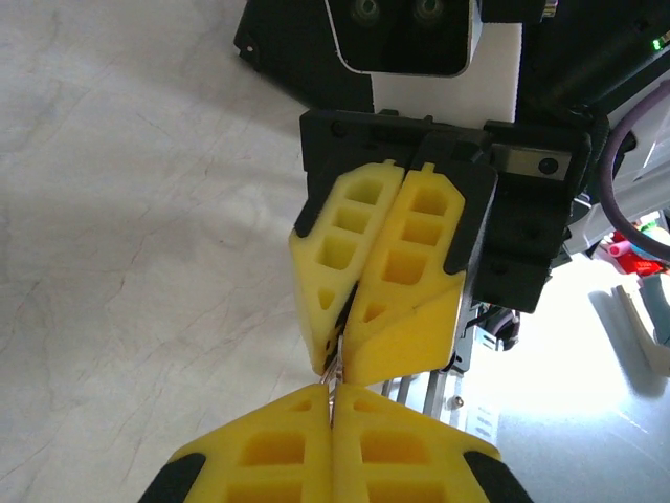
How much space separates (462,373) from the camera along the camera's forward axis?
42.7cm

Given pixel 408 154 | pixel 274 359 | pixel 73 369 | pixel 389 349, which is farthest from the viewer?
pixel 274 359

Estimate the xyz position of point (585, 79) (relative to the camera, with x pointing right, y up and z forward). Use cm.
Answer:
(10.6, 7.2, 16.7)

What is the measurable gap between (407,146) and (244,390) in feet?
0.80

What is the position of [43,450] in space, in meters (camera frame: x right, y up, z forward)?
(-0.171, -0.118, 0.244)

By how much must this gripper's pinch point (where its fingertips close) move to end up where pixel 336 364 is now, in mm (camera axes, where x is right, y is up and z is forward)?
(1, 7, 12)

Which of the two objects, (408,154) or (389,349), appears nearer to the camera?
(389,349)

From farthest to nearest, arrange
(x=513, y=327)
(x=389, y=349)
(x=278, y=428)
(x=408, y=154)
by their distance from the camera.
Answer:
(x=513, y=327) → (x=408, y=154) → (x=389, y=349) → (x=278, y=428)

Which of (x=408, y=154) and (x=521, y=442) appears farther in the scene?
(x=521, y=442)

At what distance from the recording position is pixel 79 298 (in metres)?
0.29

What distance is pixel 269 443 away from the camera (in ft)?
0.23

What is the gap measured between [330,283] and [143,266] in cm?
26.2

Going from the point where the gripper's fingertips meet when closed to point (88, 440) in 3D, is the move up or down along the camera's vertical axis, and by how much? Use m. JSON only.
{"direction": "down", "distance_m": 0.083}

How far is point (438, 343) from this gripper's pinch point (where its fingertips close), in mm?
34

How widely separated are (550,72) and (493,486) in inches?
6.88

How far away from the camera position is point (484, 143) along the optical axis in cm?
13.1

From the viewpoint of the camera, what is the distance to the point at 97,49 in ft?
1.34

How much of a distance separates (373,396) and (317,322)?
0.03m

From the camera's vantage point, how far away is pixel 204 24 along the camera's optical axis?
509 mm

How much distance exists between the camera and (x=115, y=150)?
1.196 ft

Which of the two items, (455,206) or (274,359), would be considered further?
(274,359)

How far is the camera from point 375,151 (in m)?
0.14

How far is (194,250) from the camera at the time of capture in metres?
0.35

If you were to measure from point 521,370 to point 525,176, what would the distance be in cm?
40.1

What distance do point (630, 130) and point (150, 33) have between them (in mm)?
470

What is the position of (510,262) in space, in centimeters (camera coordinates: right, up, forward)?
(6.7, -0.4, 15.2)

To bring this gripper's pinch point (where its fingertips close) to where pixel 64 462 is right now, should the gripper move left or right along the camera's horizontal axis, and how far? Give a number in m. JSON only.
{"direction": "left", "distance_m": 0.161}
